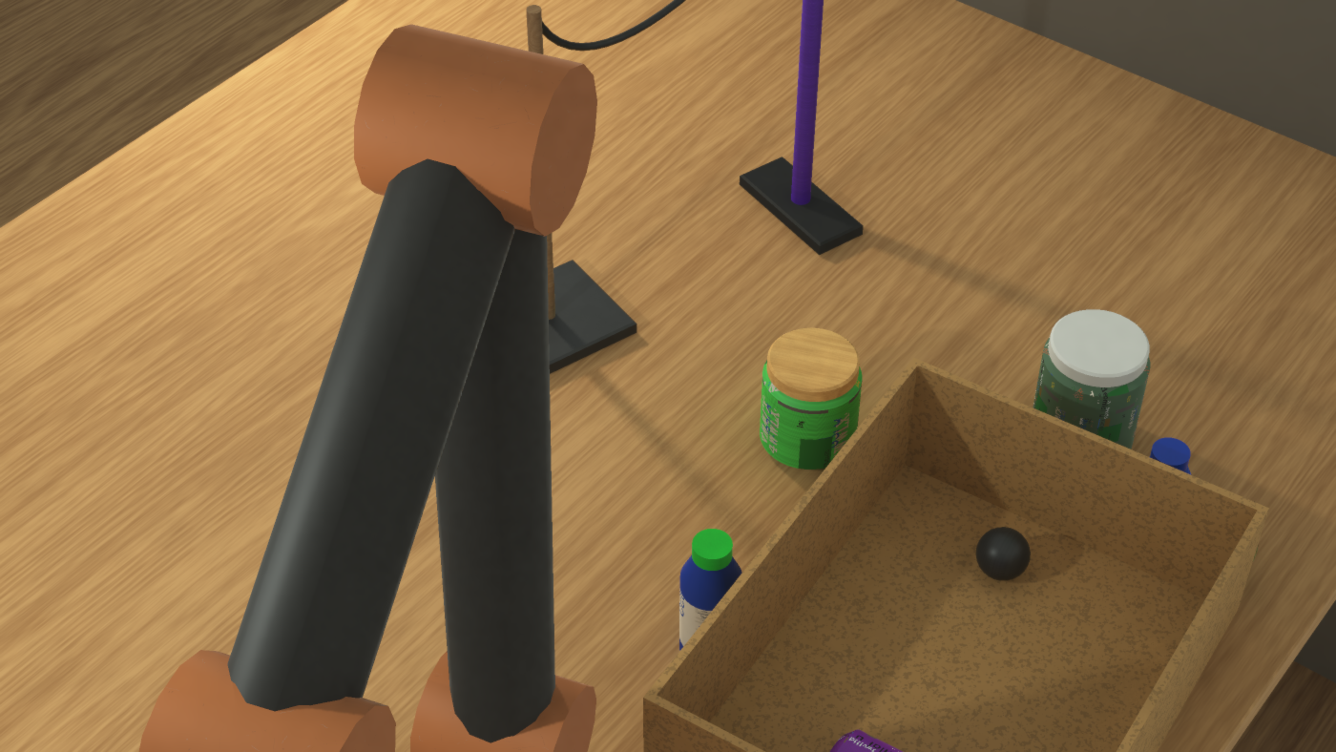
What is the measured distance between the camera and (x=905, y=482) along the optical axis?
174.4cm

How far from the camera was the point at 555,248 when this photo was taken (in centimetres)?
195.8

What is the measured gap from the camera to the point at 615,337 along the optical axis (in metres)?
1.86

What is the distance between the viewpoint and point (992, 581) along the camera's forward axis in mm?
1668

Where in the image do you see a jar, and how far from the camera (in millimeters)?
[1095,374], 1677 millimeters

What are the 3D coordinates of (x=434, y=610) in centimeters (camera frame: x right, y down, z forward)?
(-18.4, 18.5, 164.9)

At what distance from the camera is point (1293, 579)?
167.5 centimetres

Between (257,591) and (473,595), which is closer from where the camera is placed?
(257,591)

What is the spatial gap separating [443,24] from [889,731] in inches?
39.18

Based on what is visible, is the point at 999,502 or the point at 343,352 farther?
the point at 999,502

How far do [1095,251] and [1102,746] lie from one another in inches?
22.32

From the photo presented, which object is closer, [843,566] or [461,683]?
[461,683]

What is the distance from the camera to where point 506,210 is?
102.7 centimetres

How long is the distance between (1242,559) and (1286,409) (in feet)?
1.00

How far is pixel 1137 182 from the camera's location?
2.03 m

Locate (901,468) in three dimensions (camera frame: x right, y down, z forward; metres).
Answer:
(0.195, 0.077, 1.751)

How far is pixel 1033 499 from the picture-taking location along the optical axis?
169.6 centimetres

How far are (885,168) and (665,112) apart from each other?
0.762 feet
